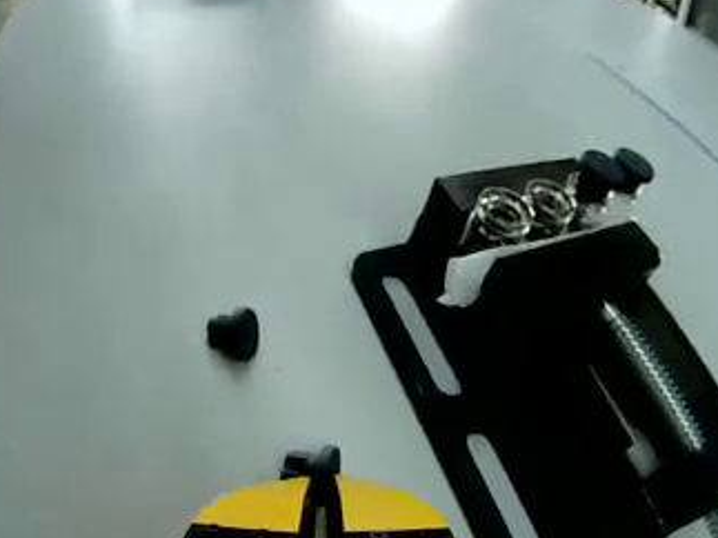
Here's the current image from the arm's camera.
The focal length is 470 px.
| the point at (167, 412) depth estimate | 14.4 cm |
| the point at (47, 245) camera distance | 18.1 cm |
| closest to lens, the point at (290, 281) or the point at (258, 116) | the point at (290, 281) |
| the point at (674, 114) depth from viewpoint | 37.5 cm |
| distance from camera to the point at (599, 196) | 15.6 cm |
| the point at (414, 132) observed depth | 27.0 cm |
